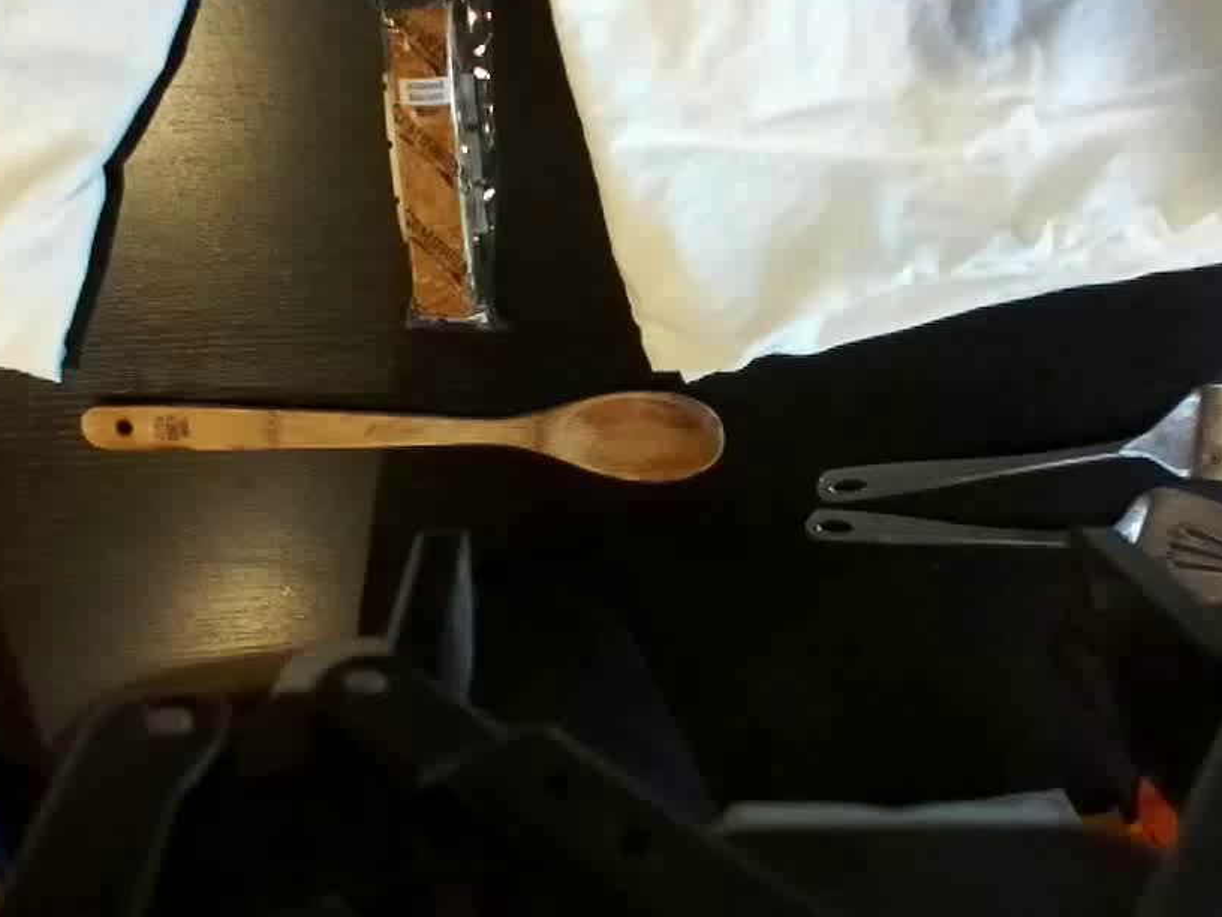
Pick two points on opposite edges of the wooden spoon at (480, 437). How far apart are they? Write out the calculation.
Actual size ≈ 30.4 cm
Opposite edges: (86, 437), (722, 437)
Apparent size = 722 − 86 = 636 px
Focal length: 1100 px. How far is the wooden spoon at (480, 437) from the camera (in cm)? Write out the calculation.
Depth = focal length × actual size / apparent size = 1100 × 30.4 / 636 = 52.6 cm
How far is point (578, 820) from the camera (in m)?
0.09
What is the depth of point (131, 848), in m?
0.09
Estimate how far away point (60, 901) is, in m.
0.09
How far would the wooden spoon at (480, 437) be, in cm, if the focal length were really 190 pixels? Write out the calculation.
Depth = focal length × actual size / apparent size = 190 × 30.4 / 636 = 9.1 cm
